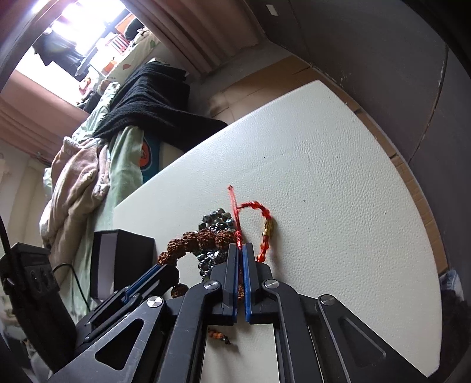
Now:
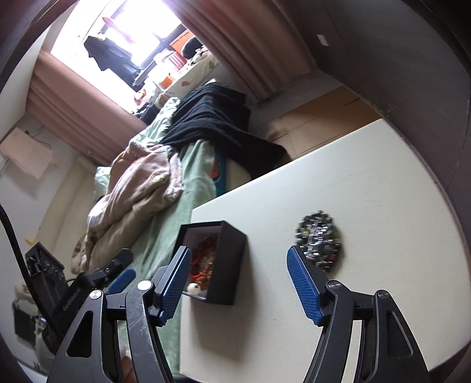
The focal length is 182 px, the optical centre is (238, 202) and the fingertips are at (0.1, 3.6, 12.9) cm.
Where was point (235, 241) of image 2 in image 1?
[137, 247]
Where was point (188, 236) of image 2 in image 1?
[103, 241]
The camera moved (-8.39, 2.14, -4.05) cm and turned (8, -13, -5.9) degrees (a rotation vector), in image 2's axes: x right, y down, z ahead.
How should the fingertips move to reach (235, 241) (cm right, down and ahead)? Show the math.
In image 1: (137, 247)
Lens distortion: too large to triangulate
Depth ≈ 25.6 cm
Right of the camera = (x − centre x) × depth / focal length = (235 − 238) × 25.6 / 182 = -0.4 cm
Down from the camera = (y − centre y) × depth / focal length = (241 − 202) × 25.6 / 182 = 5.5 cm
Offset = (right, down, depth) − fingertips = (-0.4, 5.5, 25.6) − (0.1, 3.6, 12.9) = (-0.5, 1.9, 12.7) cm
Between the fingers? no
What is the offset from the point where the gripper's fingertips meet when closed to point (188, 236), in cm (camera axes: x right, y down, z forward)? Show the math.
In image 1: (103, 241)
Lens distortion: too large to triangulate
Depth ≈ 31.0 cm
Right of the camera ≈ -8.8 cm
Down from the camera ≈ 5.9 cm
Offset = (right, down, depth) − fingertips = (-8.8, 5.9, 31.0) − (0.1, 3.6, 12.9) = (-8.9, 2.3, 18.1) cm
Between the fingers? no
